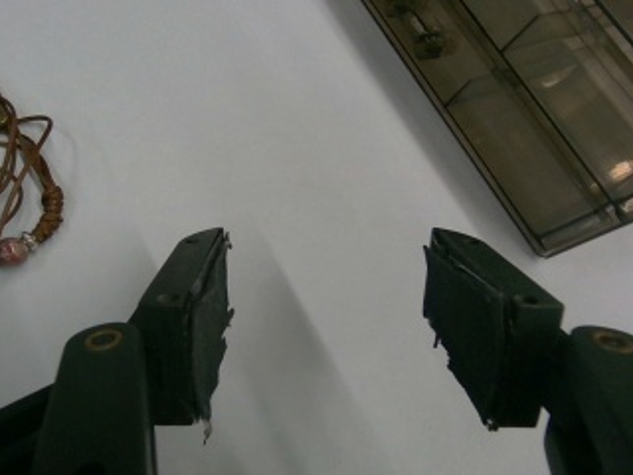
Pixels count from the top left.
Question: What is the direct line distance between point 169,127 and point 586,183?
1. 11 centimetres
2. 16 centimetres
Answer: 2

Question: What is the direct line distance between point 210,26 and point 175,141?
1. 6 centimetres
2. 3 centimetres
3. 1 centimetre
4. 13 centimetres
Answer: 1

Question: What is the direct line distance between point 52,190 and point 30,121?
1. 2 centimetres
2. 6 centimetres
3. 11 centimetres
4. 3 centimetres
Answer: 4

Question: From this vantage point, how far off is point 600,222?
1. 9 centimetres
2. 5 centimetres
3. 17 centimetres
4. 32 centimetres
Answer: 3

